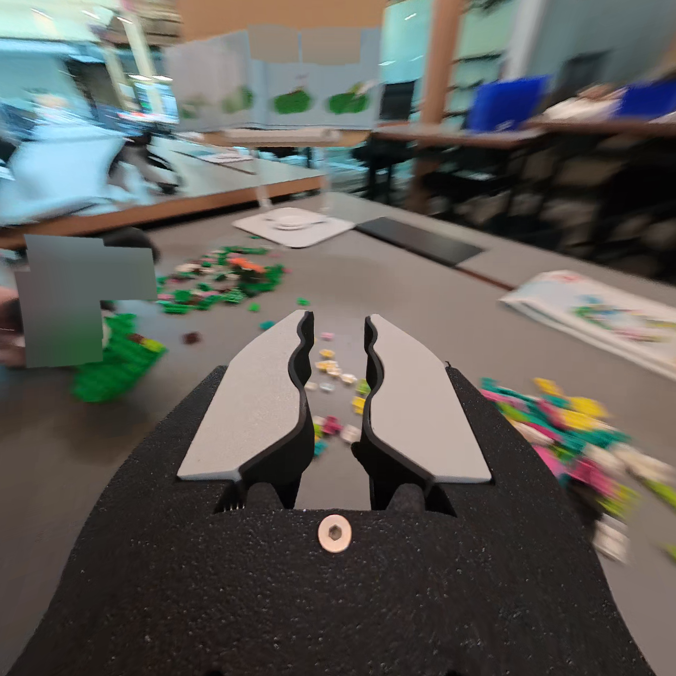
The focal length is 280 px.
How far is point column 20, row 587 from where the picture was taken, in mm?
Maybe 156 mm.
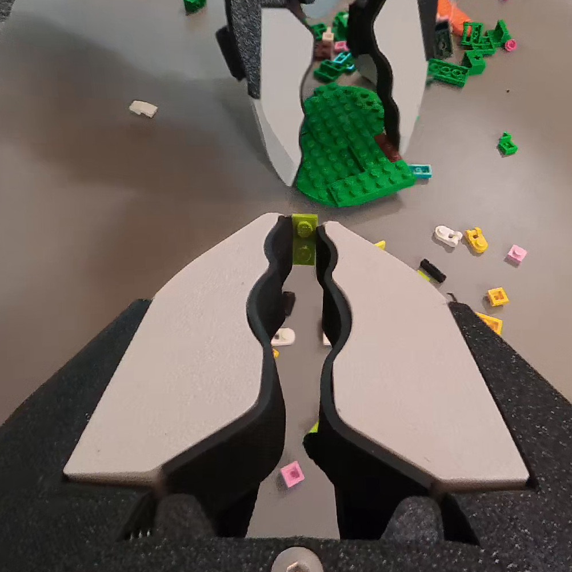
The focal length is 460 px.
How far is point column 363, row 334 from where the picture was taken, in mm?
Maybe 86 mm.
